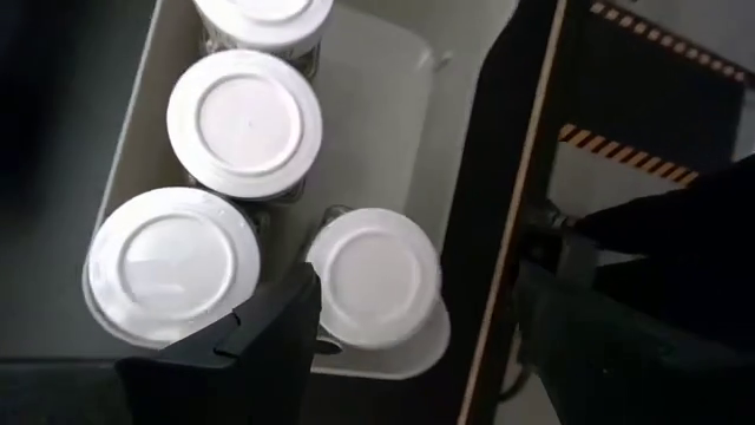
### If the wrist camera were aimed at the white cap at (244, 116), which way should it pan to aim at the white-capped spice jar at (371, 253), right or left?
Right.

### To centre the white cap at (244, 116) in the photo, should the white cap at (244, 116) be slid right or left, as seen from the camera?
Right.

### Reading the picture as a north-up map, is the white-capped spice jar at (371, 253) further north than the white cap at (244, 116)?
No.

